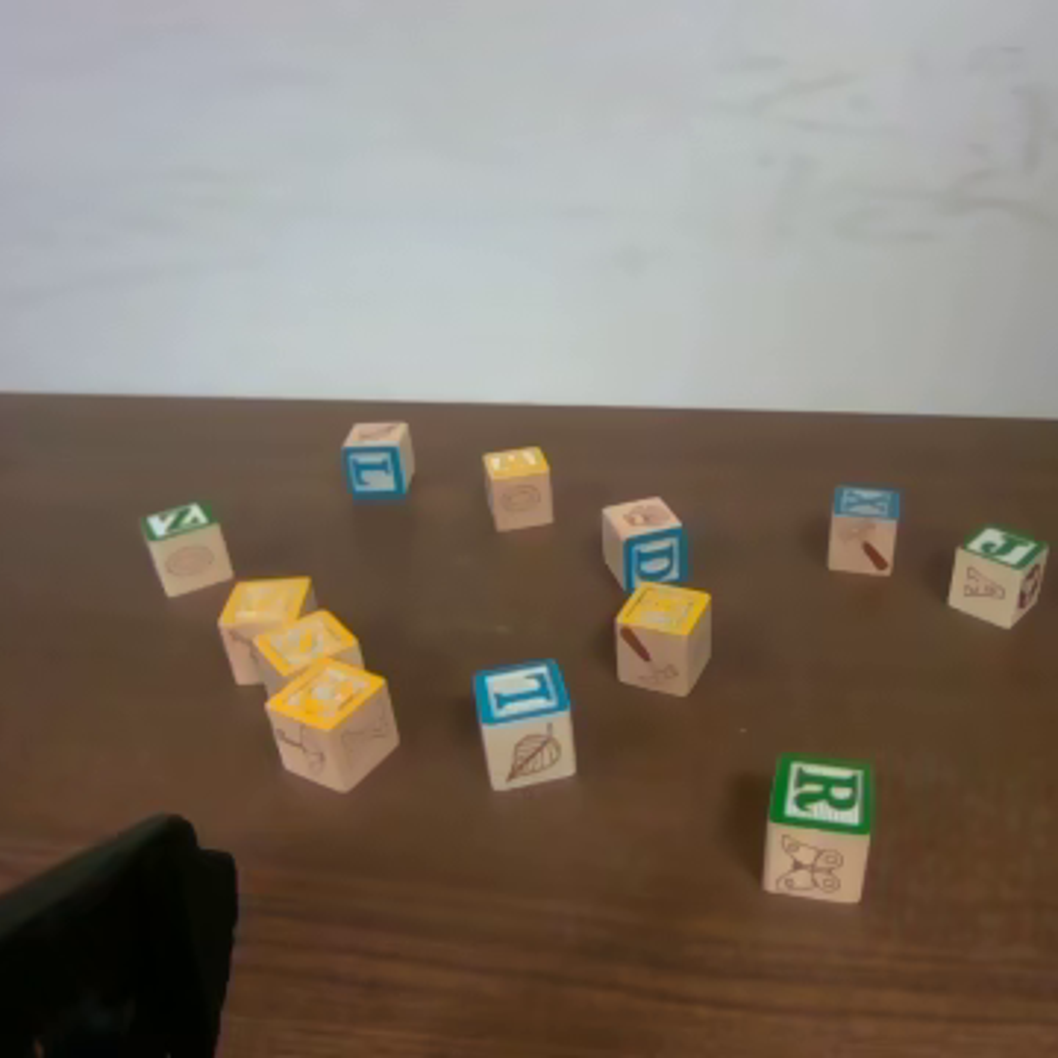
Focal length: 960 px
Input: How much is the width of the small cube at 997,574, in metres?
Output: 0.036 metres
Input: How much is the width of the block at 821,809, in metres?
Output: 0.029 metres
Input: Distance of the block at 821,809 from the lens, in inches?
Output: 11.2 inches
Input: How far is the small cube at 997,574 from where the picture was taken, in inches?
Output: 16.0 inches
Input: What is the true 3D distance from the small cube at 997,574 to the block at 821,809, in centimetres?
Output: 16.7 centimetres
